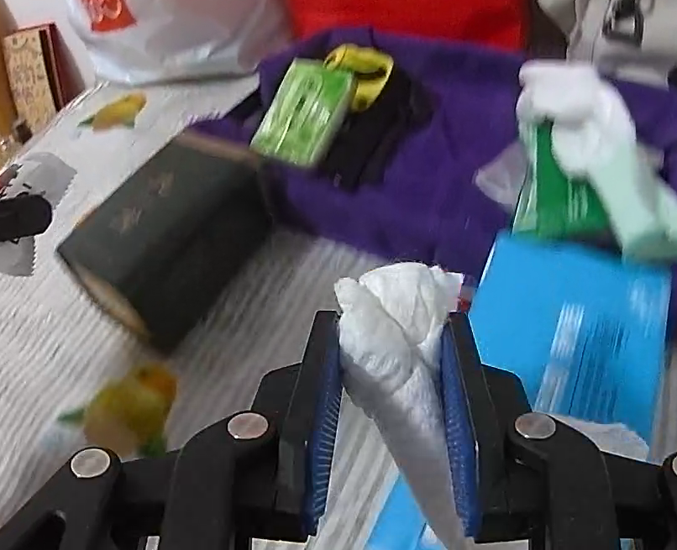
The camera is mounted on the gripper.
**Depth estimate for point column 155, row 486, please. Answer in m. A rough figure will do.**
0.07 metres

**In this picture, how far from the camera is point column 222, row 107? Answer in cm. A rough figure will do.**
47 centimetres

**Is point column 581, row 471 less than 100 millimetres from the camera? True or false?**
True

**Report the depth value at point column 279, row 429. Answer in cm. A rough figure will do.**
8 centimetres

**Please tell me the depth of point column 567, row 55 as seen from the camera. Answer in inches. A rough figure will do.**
17 inches

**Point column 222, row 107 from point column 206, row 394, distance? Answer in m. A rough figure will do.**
0.30 metres

